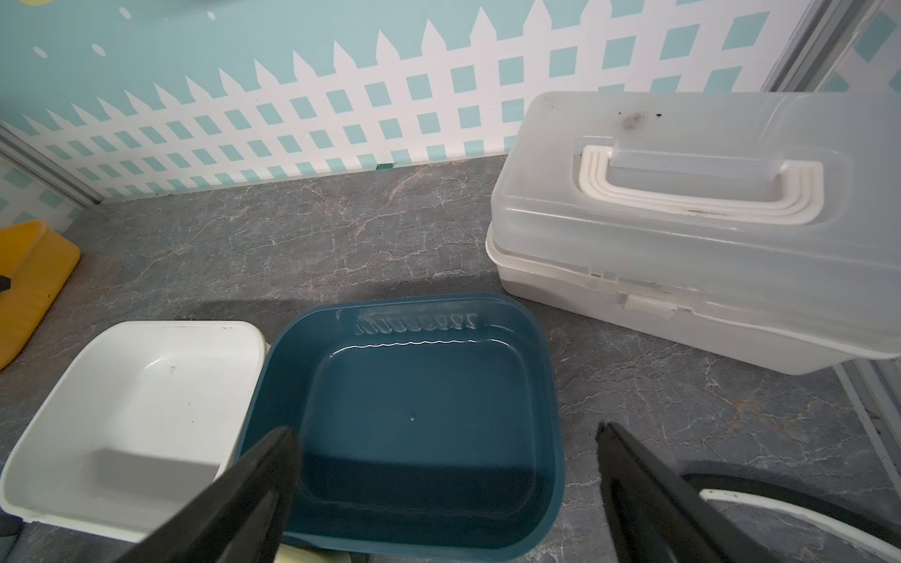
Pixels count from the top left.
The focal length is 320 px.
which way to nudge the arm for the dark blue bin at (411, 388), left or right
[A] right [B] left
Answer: [B] left
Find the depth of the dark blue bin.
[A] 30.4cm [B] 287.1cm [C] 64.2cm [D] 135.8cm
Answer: [A] 30.4cm
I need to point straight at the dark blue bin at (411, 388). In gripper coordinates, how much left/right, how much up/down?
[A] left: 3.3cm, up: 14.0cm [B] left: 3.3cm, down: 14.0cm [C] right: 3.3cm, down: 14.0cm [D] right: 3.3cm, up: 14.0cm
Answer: [B] left: 3.3cm, down: 14.0cm
